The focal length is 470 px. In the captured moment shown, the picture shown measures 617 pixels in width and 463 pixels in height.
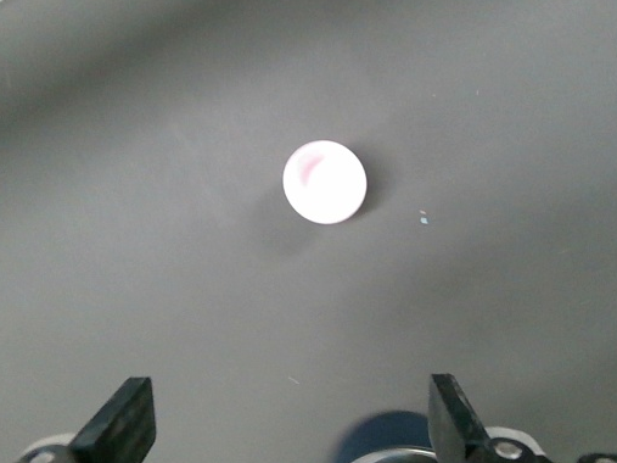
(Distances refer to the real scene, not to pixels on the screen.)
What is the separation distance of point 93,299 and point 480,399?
0.47m

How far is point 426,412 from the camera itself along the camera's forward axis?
1.814 ft

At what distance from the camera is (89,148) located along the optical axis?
53.0cm

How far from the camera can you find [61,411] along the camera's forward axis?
0.57m

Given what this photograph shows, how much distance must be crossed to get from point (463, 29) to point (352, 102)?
0.14 meters

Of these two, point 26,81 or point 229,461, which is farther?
point 229,461

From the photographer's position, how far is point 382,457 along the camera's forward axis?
0.48 m

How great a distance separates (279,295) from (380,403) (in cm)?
17.6

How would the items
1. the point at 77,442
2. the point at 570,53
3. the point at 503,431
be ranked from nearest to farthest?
the point at 77,442
the point at 570,53
the point at 503,431

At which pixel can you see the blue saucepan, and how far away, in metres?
(372, 438), 0.519 metres

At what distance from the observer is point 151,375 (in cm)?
56.0

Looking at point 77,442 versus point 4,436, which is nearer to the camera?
point 77,442

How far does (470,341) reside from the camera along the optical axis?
541 millimetres

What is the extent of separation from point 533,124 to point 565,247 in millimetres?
143

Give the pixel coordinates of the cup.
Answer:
(324, 183)

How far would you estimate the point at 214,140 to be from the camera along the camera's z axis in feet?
1.72

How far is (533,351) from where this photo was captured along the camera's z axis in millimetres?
539

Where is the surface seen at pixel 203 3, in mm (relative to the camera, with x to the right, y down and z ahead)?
(-112, -245, 505)

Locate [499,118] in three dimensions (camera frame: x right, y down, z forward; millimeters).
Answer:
(210, -124, 508)
